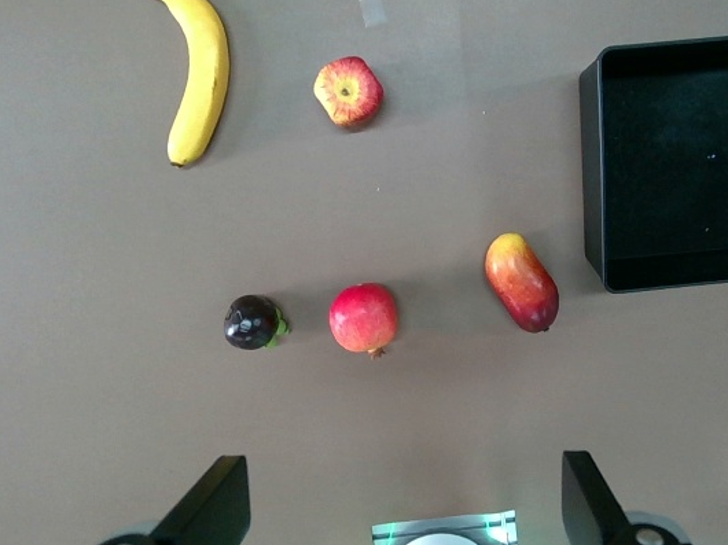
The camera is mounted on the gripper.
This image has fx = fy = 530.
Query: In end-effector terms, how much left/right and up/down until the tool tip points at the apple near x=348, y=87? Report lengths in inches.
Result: left: 3 inches / up: 8 inches
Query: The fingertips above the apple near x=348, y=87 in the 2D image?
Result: no
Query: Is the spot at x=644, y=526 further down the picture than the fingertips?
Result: yes
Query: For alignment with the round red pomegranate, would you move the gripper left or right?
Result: left
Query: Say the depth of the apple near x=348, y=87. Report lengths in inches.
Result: 21 inches
